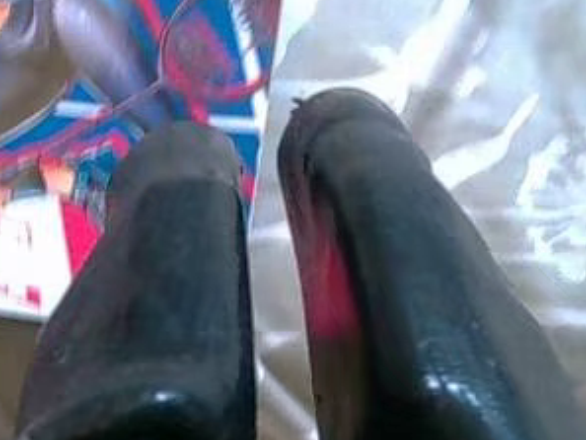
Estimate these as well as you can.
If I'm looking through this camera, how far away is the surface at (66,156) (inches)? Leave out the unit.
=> 10.2
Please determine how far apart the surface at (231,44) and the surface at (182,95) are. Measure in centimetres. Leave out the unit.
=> 2.4
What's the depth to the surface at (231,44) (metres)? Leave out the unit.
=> 0.263
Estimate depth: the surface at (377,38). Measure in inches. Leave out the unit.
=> 11.1
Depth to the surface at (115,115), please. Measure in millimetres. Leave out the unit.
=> 261
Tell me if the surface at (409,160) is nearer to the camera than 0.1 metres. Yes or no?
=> Yes.
